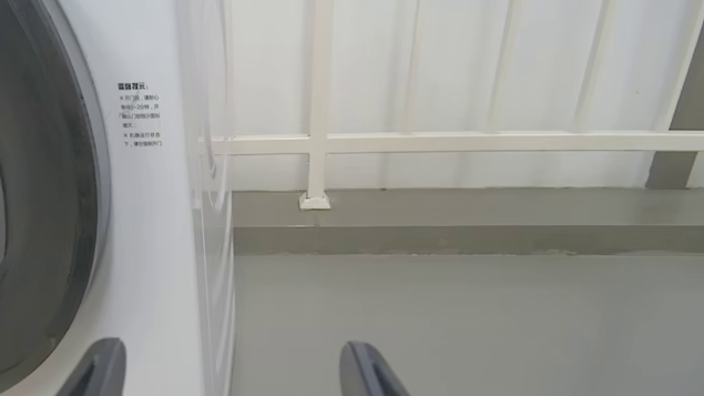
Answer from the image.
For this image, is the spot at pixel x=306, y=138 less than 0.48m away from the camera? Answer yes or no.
No

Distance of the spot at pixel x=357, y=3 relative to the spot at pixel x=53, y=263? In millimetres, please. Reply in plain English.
Taking depth into account, the spot at pixel x=53, y=263 and the spot at pixel x=357, y=3 are 964mm apart.

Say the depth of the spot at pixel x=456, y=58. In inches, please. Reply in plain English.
The spot at pixel x=456, y=58 appears at a camera distance of 49.8in.

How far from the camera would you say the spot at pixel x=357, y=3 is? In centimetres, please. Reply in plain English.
From where the picture was taken, the spot at pixel x=357, y=3 is about 119.0cm away.

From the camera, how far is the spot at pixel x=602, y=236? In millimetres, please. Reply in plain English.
The distance between the lens and the spot at pixel x=602, y=236 is 1340mm.

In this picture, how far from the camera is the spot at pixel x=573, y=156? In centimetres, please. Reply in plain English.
The range from the camera to the spot at pixel x=573, y=156 is 146.4cm.

